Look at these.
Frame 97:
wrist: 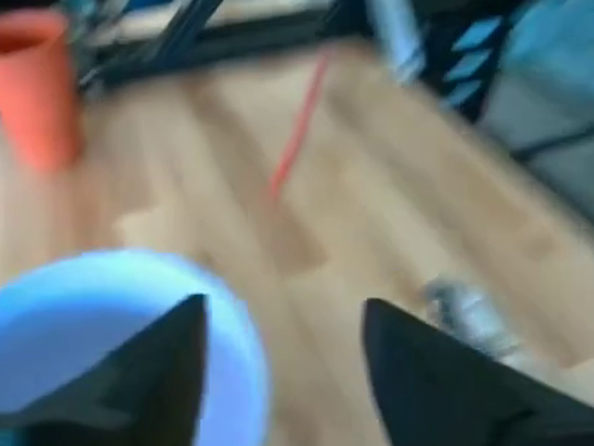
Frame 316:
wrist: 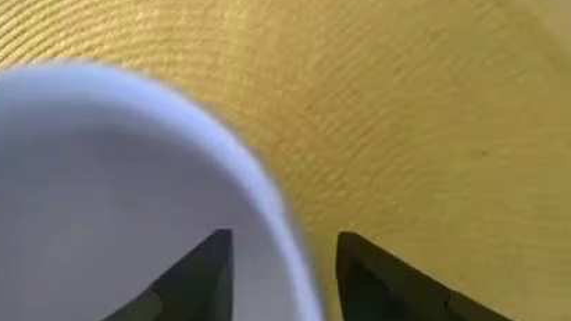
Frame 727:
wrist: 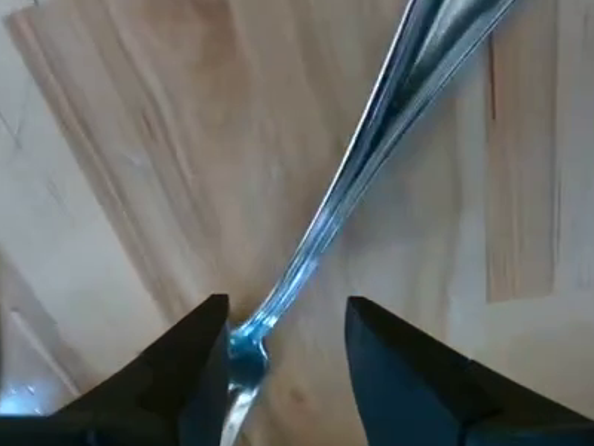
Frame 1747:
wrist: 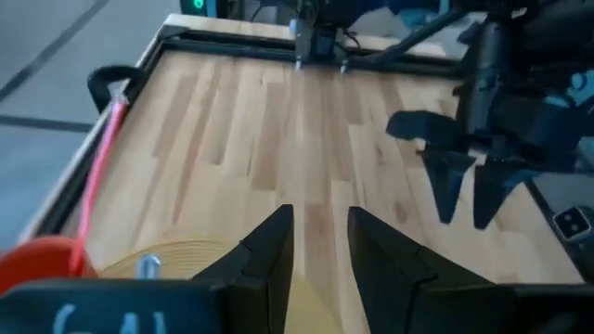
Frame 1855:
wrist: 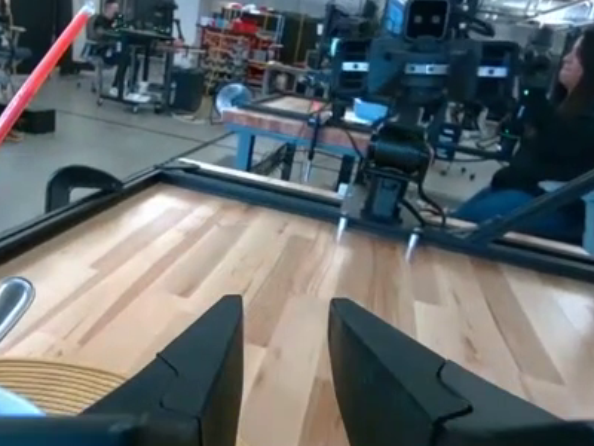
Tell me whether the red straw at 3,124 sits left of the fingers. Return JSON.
{"value": true}
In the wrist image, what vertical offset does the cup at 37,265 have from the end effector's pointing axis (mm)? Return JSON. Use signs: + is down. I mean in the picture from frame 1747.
{"down_mm": 126}
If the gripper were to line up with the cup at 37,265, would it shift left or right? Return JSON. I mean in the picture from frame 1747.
{"value": "left"}
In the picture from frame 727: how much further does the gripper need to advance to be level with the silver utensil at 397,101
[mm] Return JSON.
{"value_mm": 7}
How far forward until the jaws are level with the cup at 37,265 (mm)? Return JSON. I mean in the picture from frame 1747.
{"value_mm": 138}
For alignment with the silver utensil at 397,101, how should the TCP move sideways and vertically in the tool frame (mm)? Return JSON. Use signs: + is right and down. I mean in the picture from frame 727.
{"right_mm": 20, "down_mm": -48}
